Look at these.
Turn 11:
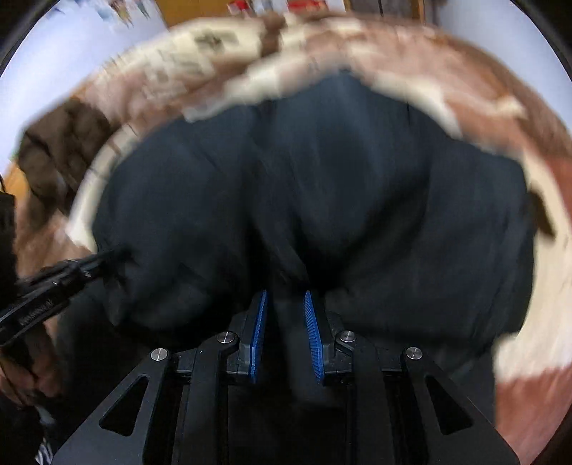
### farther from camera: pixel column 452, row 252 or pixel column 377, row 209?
pixel column 377, row 209

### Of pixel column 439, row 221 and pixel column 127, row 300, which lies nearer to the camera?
pixel column 439, row 221

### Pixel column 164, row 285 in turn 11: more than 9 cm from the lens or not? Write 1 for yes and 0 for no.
1

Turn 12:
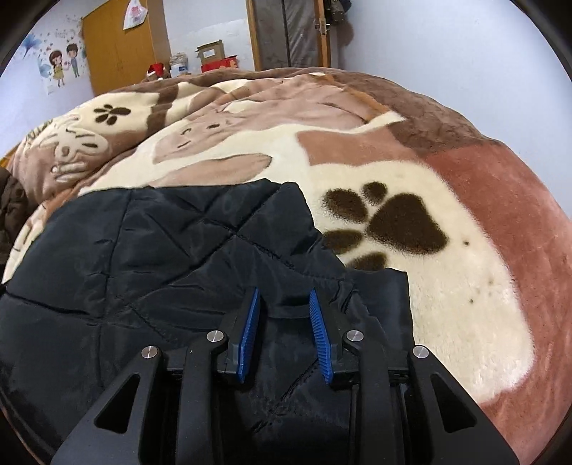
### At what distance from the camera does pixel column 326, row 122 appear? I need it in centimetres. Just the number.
35.4

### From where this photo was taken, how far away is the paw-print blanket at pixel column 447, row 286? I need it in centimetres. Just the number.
12.9

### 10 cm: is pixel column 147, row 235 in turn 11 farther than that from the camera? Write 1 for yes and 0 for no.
1

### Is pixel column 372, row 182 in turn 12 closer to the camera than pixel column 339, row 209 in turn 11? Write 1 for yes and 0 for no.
0

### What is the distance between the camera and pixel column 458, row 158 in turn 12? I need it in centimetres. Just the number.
19.3

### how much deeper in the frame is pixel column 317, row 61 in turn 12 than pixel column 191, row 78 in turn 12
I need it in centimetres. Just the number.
154.3

